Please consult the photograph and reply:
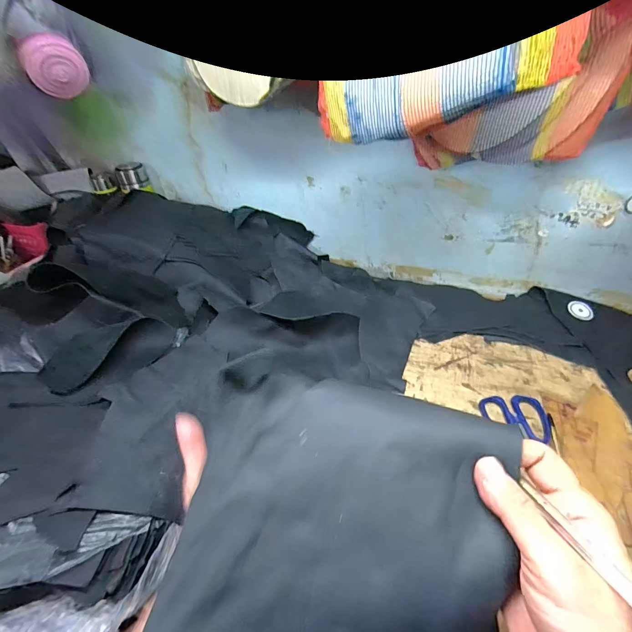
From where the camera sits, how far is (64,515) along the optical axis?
34.5 centimetres

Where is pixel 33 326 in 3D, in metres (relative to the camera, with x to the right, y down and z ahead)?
(-0.431, 0.016, 0.504)

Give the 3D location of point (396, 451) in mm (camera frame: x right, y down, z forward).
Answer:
(47, 79, 192)

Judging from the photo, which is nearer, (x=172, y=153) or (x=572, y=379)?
(x=572, y=379)

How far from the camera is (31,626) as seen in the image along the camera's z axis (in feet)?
1.068

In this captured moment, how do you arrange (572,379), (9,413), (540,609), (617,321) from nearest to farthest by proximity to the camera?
(540,609) → (9,413) → (572,379) → (617,321)

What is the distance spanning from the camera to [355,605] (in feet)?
0.544

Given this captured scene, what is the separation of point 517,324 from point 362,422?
505 mm

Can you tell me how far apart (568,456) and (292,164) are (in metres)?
0.635

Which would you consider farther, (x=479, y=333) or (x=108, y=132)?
(x=108, y=132)

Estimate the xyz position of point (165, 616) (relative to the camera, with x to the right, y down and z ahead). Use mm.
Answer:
(-77, 154, 170)

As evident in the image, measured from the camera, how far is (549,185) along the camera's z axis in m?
0.526

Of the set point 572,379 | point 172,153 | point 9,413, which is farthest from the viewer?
point 172,153

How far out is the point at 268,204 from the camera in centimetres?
71.7

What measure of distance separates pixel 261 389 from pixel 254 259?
495mm

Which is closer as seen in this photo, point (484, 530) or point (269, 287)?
point (484, 530)

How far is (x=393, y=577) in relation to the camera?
0.546 feet

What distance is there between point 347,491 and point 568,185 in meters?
0.589

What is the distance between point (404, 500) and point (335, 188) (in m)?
0.581

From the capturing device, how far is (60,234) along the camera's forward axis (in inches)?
27.18

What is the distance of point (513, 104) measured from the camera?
394 millimetres

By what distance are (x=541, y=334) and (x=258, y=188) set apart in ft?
1.974

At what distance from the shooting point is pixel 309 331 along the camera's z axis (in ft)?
1.844
